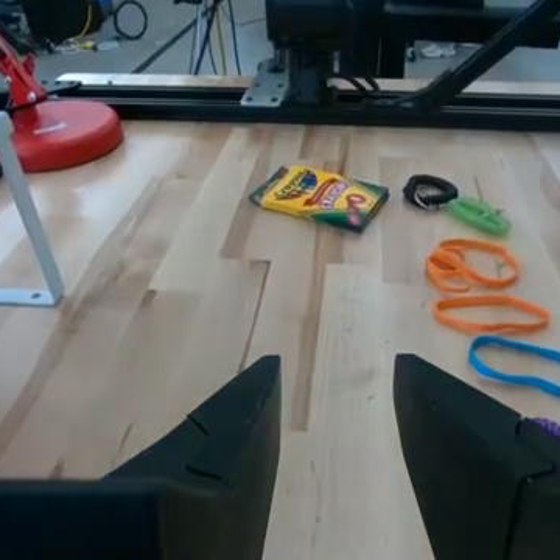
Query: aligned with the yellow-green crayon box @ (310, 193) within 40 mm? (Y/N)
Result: Y
